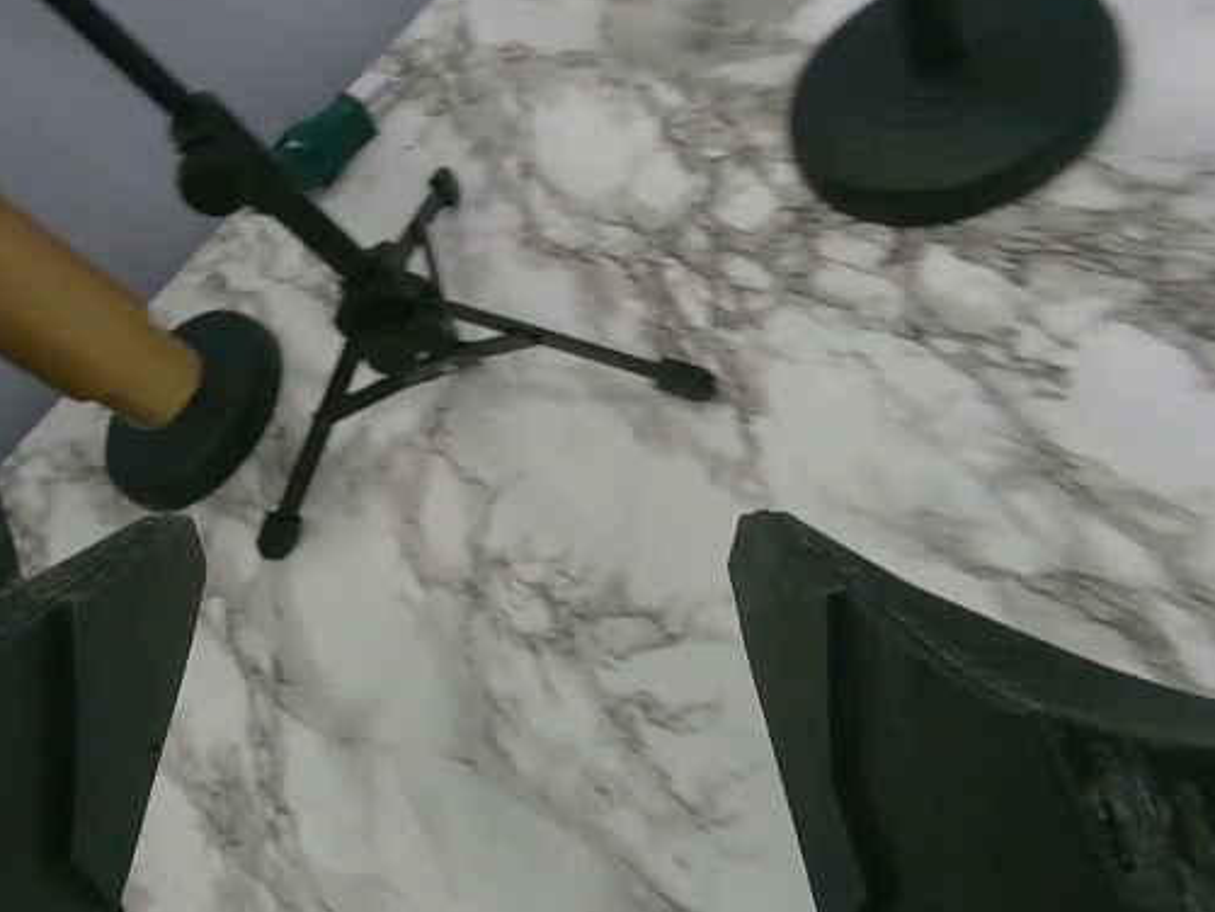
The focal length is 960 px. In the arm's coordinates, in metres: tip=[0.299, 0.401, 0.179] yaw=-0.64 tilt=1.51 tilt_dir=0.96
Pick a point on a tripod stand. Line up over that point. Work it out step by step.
Tripod stand: pixel (396, 321)
Going straight down, the gripper lands at: (768, 779)
Gap right in the picture ~ -0.091 m
Gap up in the picture ~ 0.159 m
Picture right, in the arm's axes = (cos(yaw), sin(yaw)) = (cos(-0.64), sin(-0.64)) = (0.802, -0.597)
Picture up, in the arm's axes = (-sin(yaw), cos(yaw)) = (0.597, 0.802)
Move = gap right * picture right + gap up * picture up = -0.091 * (0.802, -0.597) + 0.159 * (0.597, 0.802) = (0.022, 0.182) m
Target = tip + move = (0.299, 0.401) + (0.022, 0.182) = (0.321, 0.583) m
Distance to move = sqrt(0.022**2 + 0.182**2) = 0.183 m
Lined up to begin with (within 0.02 m)? 0.183 >= 0.02, so no
